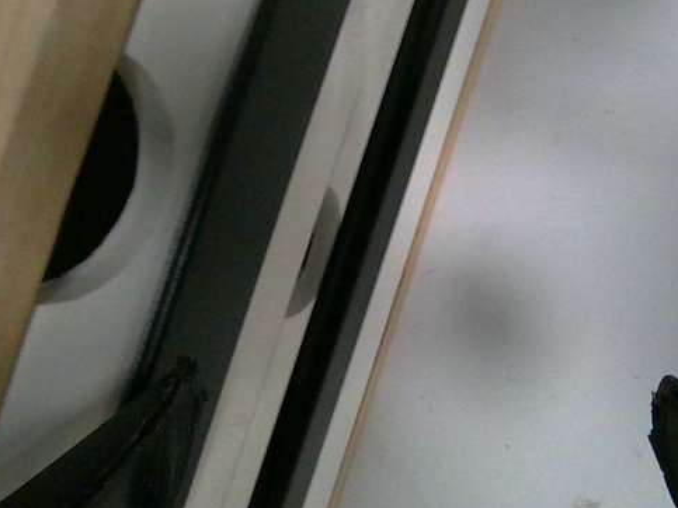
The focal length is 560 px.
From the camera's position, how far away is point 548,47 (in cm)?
25.7

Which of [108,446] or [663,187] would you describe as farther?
[663,187]

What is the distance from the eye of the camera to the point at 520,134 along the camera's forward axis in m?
0.26

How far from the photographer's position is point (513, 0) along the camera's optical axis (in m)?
0.27

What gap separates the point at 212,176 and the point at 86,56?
29 mm

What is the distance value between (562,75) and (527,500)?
19.2cm

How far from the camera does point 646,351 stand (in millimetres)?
227

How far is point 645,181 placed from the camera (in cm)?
23.4

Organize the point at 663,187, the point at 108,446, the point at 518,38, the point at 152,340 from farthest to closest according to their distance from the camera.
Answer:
the point at 518,38 → the point at 663,187 → the point at 152,340 → the point at 108,446

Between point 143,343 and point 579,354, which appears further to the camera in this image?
point 579,354

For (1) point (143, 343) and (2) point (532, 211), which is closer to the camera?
(1) point (143, 343)

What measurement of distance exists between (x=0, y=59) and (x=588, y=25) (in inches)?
9.86

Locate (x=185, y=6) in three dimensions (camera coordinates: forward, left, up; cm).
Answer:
(9.1, 2.5, 4.0)

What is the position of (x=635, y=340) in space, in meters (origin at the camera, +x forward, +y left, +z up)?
(0.229, -0.125, -0.036)

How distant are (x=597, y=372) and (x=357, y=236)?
17.4 cm

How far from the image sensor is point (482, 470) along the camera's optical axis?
246mm

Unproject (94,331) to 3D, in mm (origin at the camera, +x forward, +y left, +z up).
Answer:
(96, 41, -13)

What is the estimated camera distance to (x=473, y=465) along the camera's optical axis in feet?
0.81

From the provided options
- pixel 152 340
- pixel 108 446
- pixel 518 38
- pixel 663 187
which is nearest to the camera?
pixel 108 446

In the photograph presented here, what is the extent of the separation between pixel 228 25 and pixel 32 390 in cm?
6.8

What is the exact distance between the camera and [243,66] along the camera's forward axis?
10.4cm

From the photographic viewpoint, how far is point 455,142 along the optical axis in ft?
0.88
